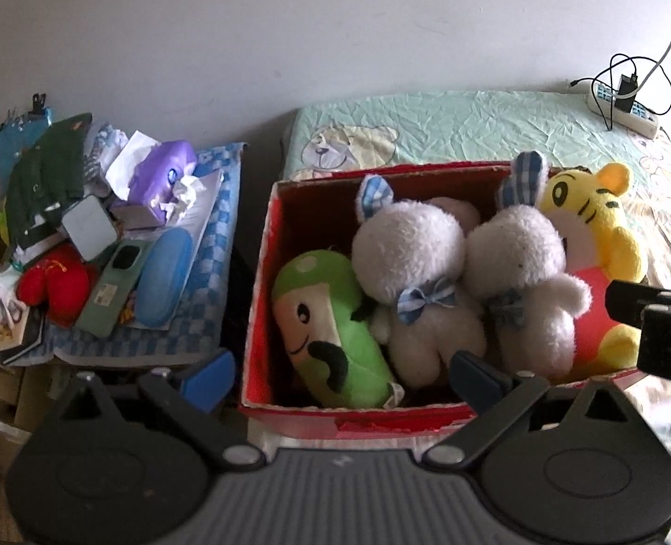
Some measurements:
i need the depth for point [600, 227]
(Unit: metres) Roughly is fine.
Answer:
0.19 metres
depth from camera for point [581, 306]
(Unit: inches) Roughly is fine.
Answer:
7 inches
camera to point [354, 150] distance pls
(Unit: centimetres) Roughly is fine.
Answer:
51 centimetres
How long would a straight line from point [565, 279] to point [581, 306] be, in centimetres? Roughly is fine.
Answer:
2 centimetres
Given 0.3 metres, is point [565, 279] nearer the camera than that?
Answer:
yes
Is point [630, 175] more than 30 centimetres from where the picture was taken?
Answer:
no
